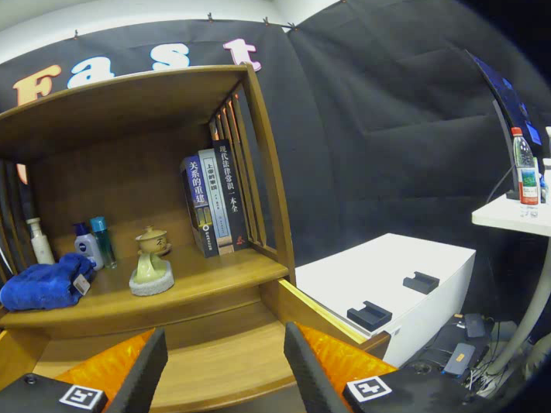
> How far is the book spines at (x=216, y=201) from where the picture was taken? Answer in a sentence.
The camera is 53.4 centimeters from the book spines at (x=216, y=201).
> Depth reading at the spot at pixel (x=66, y=380)? Tell me briefly.
Maybe 5.0 centimeters.
> Along the viewing direction, how far away is the spot at pixel (x=241, y=374)? Tell me briefly.
Maybe 28.4 centimeters.
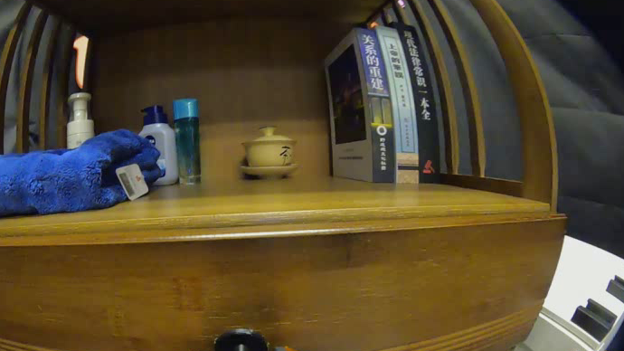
> How far is the folded blue towel at (x=59, y=180) from where the picture was taken? Answer in a sentence.
The camera is 15.9 centimeters from the folded blue towel at (x=59, y=180).
> Depth reading at the counter at (x=285, y=207)? Tell me briefly.
Maybe 17.1 centimeters.
> Along the viewing direction, how far away is the small lidded cup at (x=269, y=149)? Tell me briefly.
Maybe 43.4 centimeters.
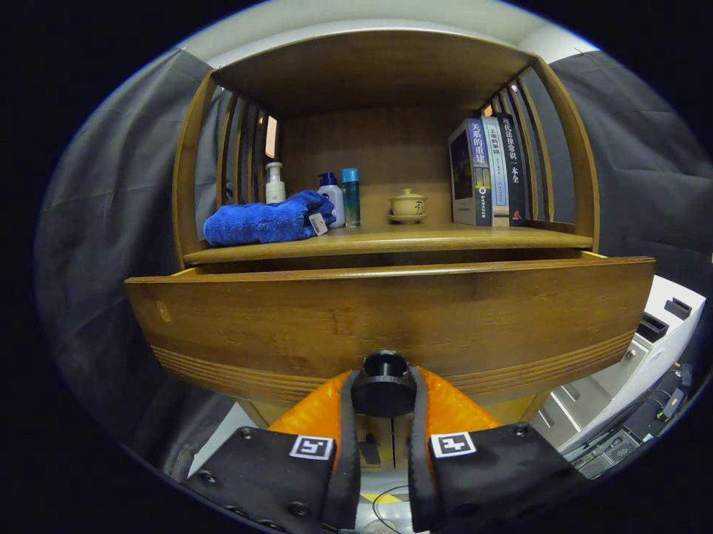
> How far is the wooden countertop at (x=423, y=239) from where the picture was taken? Answer in a sentence.
The camera is 24.0 centimeters from the wooden countertop at (x=423, y=239).
> Depth reading at the pulled-out wooden drawer at (x=275, y=318)? Tell me briefly.
Maybe 16.3 centimeters.
> Along the viewing direction, how far away is the spot at pixel (x=345, y=257)? Tell me briefly.
Maybe 26.1 centimeters.
